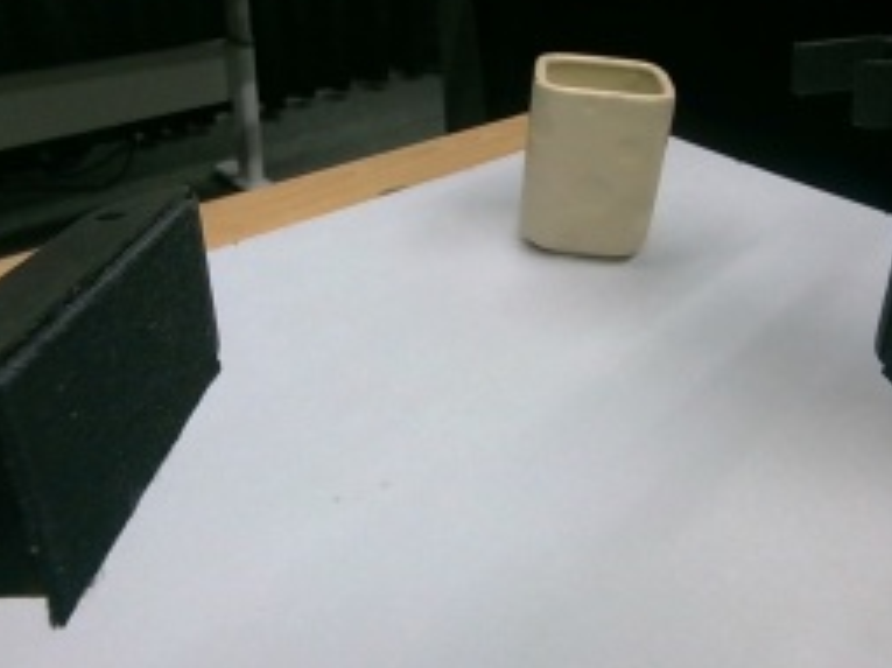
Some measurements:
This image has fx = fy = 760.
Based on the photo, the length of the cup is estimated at 132 mm.
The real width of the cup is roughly 82 mm.
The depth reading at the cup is 440 mm.
